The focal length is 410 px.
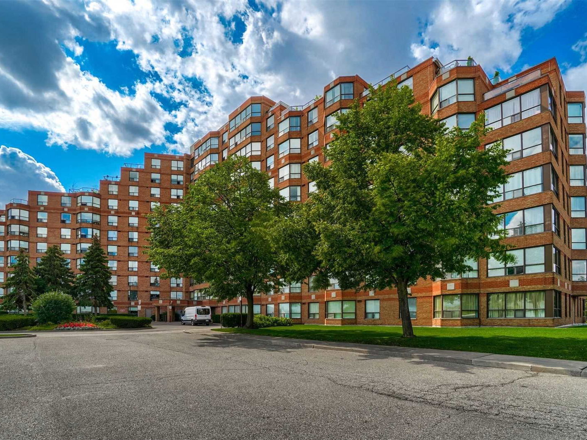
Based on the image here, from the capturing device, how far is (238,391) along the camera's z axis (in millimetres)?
8129

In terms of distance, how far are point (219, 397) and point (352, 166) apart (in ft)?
44.8

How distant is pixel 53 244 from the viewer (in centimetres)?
6520

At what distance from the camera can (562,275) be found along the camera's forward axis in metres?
30.1

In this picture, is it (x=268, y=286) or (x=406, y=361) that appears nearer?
(x=406, y=361)

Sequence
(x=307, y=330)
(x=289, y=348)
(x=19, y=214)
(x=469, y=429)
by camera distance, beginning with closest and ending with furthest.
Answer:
(x=469, y=429)
(x=289, y=348)
(x=307, y=330)
(x=19, y=214)

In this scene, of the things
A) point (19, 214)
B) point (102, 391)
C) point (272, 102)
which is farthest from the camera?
point (19, 214)

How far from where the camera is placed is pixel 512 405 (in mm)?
7319

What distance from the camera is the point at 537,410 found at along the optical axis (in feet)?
22.8

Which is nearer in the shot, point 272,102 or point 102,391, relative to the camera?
point 102,391

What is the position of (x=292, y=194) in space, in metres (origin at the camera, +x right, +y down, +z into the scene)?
(-0.17, -3.01, 48.07)

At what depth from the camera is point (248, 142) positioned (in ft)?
185

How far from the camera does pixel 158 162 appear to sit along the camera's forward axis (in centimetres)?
7447

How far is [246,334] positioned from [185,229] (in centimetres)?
812

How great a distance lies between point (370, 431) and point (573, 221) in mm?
43856

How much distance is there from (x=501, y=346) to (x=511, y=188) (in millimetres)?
18095

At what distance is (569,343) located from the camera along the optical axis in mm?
15548

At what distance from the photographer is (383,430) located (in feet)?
18.8

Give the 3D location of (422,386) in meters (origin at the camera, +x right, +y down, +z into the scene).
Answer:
(2.76, 3.57, 8.76)

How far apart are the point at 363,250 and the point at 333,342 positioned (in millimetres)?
4736

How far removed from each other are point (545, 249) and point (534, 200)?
339 cm

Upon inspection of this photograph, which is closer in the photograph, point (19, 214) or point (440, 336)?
point (440, 336)

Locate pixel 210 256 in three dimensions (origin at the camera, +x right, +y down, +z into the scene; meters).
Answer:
(-5.04, 2.19, 24.56)
